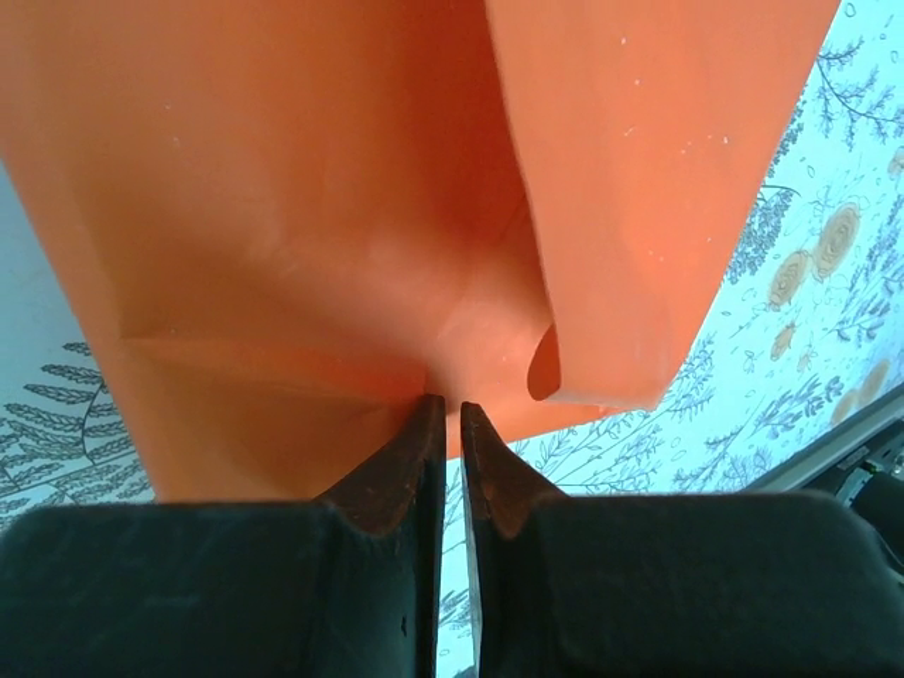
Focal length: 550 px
If this picture were projected onto a screen, which side would the orange paper @ (312, 215) be on for the audience in front: left or right? Return JSON.
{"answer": "left"}
Which vertical edge of the picture, left or right, is nearest to the green leaf @ (58, 423)? Return JSON.
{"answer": "left"}
